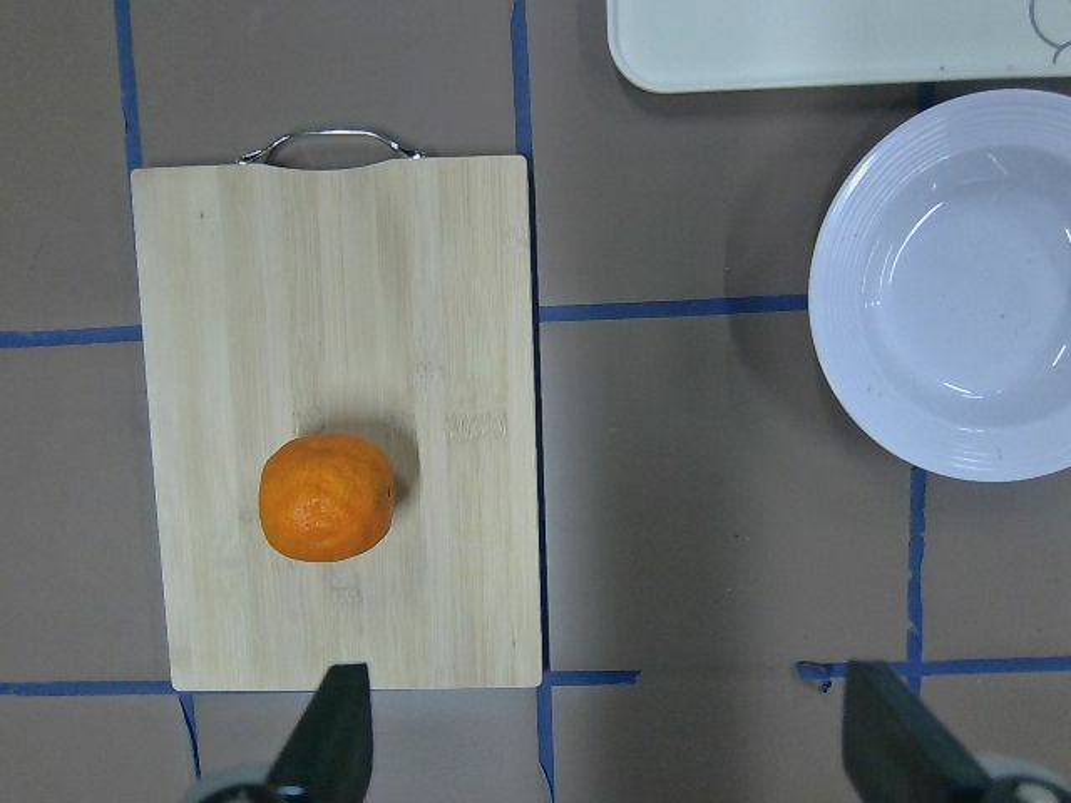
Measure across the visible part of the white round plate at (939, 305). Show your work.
Real span ≈ 20.8 cm
Edge pixels: (939, 106), (939, 472)
Span in pixels = 472 - 106 = 366 px
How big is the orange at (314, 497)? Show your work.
Real span ≈ 7.4 cm
Edge pixels: (260, 497), (395, 497)
Span in pixels = 395 - 260 = 135 px
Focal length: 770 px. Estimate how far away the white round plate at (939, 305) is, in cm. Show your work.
Depth = focal length · real span / span in pixels = 770 · 20.8 / 366 = 43.8 cm
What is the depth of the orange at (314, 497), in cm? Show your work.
Depth = focal length · real span / span in pixels = 770 · 7.4 / 135 = 42.2 cm
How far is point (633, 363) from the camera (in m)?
0.483
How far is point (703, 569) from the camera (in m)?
0.498
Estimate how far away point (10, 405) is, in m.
0.493
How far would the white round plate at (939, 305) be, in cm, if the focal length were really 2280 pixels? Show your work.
Depth = focal length · real span / span in pixels = 2280 · 20.8 / 366 = 129.6 cm
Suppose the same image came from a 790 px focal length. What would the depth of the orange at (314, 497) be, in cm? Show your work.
Depth = focal length · real span / span in pixels = 790 · 7.4 / 135 = 43.3 cm
